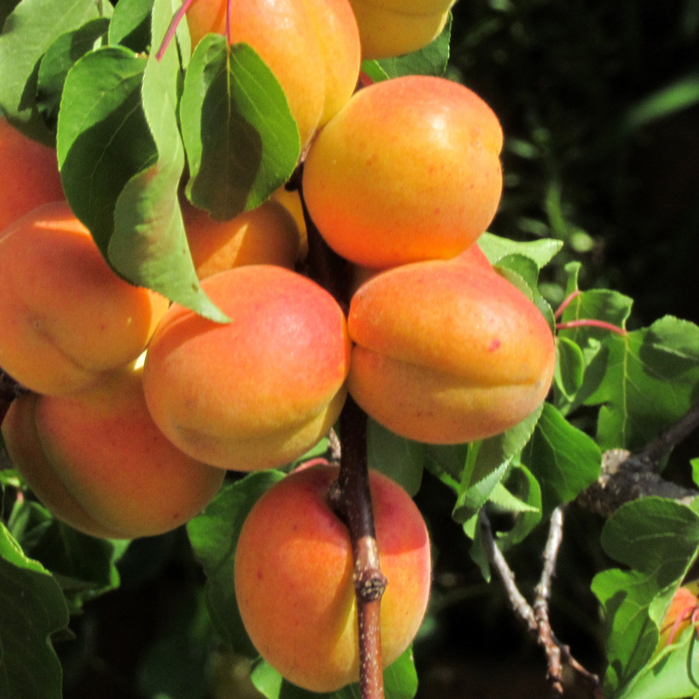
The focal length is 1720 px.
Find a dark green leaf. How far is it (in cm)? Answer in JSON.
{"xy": [234, 129], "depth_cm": 36.3}
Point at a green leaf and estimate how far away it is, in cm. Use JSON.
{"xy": [158, 186], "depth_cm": 33.9}
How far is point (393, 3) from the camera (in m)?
0.41
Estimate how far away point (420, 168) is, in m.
0.36
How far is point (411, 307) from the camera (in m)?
0.36
